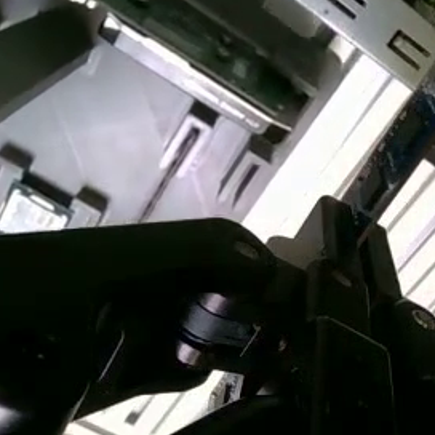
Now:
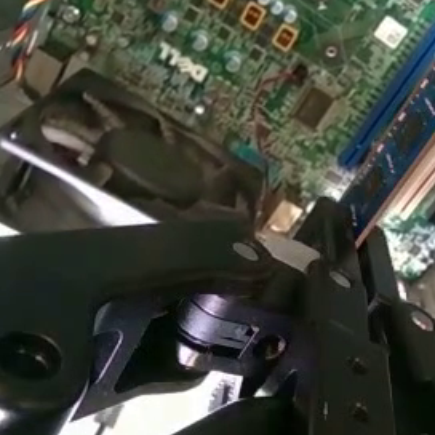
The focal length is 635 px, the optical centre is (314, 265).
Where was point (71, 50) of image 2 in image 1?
out of view
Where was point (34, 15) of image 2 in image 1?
out of view
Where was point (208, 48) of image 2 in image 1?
out of view
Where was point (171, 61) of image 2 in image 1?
out of view
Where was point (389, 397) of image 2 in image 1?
on the gripper
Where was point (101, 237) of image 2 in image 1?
on the gripper
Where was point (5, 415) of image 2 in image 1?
on the gripper
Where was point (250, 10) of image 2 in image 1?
out of view
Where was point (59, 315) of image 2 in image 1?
on the gripper
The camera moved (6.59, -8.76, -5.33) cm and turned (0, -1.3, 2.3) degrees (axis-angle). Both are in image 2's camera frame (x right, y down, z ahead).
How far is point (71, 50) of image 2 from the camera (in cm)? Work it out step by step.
In image 1: out of view, so can't triangulate
Depth ≈ 31.7 cm
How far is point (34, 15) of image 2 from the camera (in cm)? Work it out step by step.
In image 1: out of view, so can't triangulate
Depth ≈ 23.0 cm
